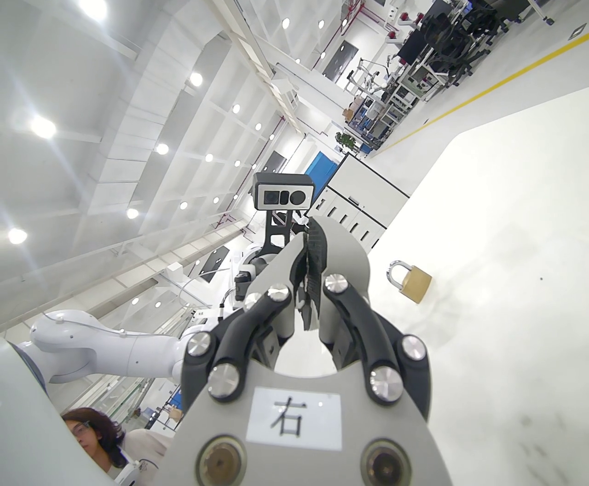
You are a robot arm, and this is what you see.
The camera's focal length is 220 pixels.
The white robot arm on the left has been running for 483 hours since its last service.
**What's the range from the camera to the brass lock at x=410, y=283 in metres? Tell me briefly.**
Around 0.31 m.

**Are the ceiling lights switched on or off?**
Switched on

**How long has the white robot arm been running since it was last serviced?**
It has been running for 483 hours since its last service.

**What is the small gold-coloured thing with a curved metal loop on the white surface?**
A padlock

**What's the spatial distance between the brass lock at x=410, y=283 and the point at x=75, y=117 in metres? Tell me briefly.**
Around 3.83 m.

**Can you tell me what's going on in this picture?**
A robot gripper is held near a white table with a small padlock on it, in a large, bright workshop with other robotic equipment and a person at the lower left.

